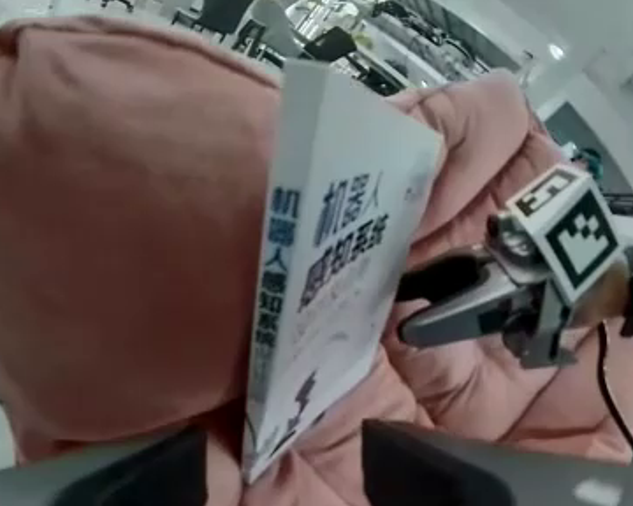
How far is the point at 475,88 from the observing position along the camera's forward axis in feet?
1.107

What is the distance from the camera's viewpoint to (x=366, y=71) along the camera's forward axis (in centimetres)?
244.4

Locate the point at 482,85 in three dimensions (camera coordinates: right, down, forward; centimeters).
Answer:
(25.0, -25.3, 34.8)

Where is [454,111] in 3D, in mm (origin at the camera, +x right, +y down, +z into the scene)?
(169, -174, 302)

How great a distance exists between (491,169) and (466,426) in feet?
1.278

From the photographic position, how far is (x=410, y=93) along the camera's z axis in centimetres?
29.3

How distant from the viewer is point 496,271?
0.643 feet

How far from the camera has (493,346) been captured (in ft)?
1.237

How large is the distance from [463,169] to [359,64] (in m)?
2.723

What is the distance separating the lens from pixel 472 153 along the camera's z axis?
13.03 inches

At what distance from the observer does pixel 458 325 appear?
0.186m

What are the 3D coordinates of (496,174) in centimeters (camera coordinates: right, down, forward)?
(29.7, -13.5, 40.8)

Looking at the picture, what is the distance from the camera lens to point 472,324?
18.5 cm

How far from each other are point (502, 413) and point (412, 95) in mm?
475

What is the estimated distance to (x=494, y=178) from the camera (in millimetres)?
408
